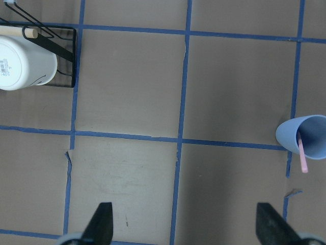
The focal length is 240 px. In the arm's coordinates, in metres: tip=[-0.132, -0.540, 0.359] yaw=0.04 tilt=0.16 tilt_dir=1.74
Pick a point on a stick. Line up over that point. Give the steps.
Stick: pixel (302, 158)
Spot straight below the gripper: (175, 157)
Error right in the picture ≈ 0.221 m
Error up in the picture ≈ 0.004 m
Picture right, in the arm's axes = (cos(yaw), sin(yaw)) = (cos(0.04), sin(0.04)) = (0.999, 0.040)
Picture up, in the arm's axes = (-sin(yaw), cos(yaw)) = (-0.040, 0.999)
Move = error right · picture right + error up · picture up = 0.221 · (0.999, 0.040) + 0.004 · (-0.040, 0.999) = (0.221, 0.013) m
Target = tip + move = (-0.132, -0.540) + (0.221, 0.013) = (0.089, -0.527) m
Distance to move = √(0.221² + 0.013²) = 0.221 m
Lined up already (within 0.02 m)? 0.221 ≥ 0.02, so no
